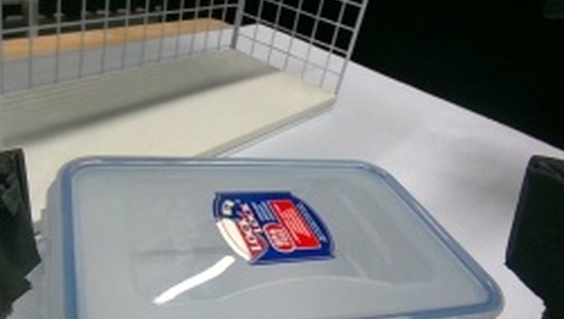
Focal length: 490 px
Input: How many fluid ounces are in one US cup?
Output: There are 8 US fluid ounces in one US cup.
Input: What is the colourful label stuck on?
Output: The label is on the lid of the clear plastic container.
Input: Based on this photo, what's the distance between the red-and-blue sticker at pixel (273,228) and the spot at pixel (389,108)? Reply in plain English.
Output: The spot at pixel (389,108) lies at a distance from the red-and-blue sticker at pixel (273,228) of about 40.7 centimetres.
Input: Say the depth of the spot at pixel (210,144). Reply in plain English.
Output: The distance from the camera to the spot at pixel (210,144) comes out to 39.7 centimetres.
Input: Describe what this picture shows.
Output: A clear plastic container with a blue-edged lid and a label sits in front of a wire grid and a flat off-white panel, with dark gripper fingers at the sides.
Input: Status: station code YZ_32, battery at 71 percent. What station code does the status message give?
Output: YZ_32
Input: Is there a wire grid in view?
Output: Yes, there is.
